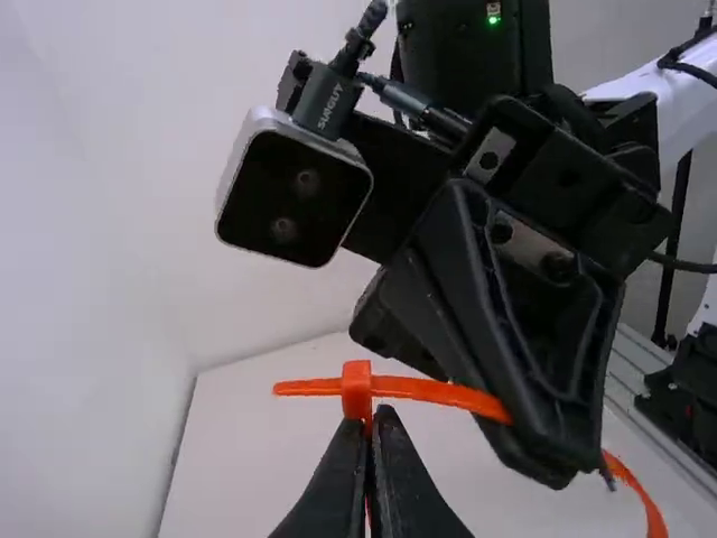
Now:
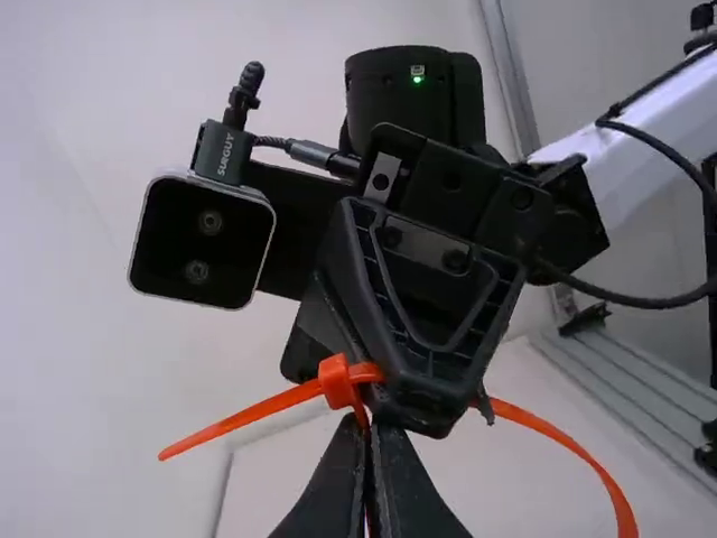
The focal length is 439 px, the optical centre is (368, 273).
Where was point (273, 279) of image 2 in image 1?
moved
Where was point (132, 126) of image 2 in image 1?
[110, 19]
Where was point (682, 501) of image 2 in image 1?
[617, 439]
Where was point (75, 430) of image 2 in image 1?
[44, 336]
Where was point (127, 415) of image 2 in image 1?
[95, 327]
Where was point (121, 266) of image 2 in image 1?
[90, 175]
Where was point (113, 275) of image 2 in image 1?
[82, 183]
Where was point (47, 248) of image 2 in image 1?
[11, 143]
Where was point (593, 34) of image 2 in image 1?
out of view
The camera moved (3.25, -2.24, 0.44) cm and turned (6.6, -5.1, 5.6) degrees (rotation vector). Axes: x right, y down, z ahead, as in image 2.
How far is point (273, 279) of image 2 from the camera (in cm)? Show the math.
Same point in image 1: it moved, so can't triangulate
Depth ≈ 16.4 cm
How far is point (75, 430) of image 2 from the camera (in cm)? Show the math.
Same point in image 1: (44, 336)
Lens distortion: small
With the camera's turn undone = (44, 336) rotated by (-6.6, 5.1, -5.6) degrees = (103, 412)
Parallax in x = 103 - 75 = 28 px
Pixels from centre = 103 - 368 = -265 px
Depth = (focal length · move right - pixels from centre · move ahead) / parallax = (439 · 3.25 - (-265) · 0.44) / 28 = (1426.75 - (-116.6)) / 28 = 1543.35 / 28 = 55.1 cm
